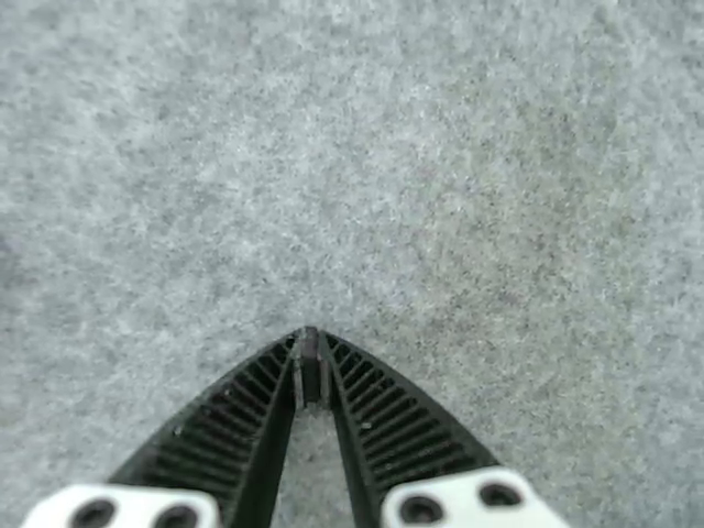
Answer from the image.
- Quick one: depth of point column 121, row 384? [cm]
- around 12.0 centimetres
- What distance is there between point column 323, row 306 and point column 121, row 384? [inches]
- around 2.0 inches
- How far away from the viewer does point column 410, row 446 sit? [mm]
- around 86 millimetres
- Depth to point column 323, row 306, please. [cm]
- around 12.8 centimetres
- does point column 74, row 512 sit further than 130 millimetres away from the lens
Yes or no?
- no
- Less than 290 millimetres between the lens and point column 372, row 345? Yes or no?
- yes
